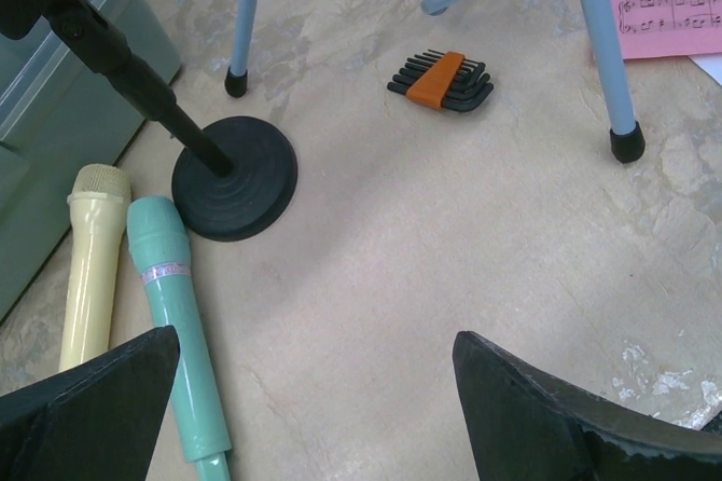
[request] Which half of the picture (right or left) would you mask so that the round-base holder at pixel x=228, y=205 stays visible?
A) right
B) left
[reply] A
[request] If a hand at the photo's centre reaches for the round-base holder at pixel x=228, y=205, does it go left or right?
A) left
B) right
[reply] A
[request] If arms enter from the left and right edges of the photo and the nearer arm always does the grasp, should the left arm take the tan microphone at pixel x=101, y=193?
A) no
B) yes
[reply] B
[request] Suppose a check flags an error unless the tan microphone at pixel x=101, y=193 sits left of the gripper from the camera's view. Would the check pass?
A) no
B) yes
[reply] B
